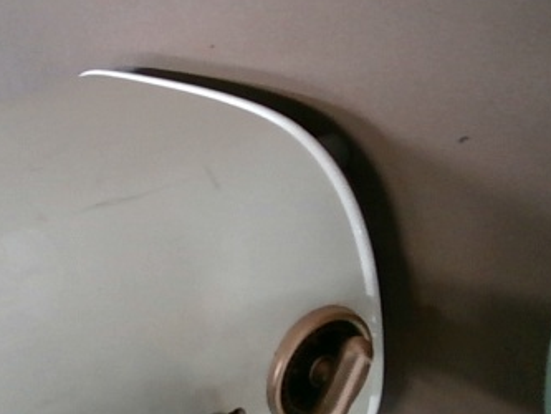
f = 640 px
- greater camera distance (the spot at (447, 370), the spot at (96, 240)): spot at (447, 370)
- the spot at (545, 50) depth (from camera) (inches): 5.9
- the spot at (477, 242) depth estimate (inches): 7.2
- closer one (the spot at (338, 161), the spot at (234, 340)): spot at (234, 340)
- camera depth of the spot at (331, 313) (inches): 7.3
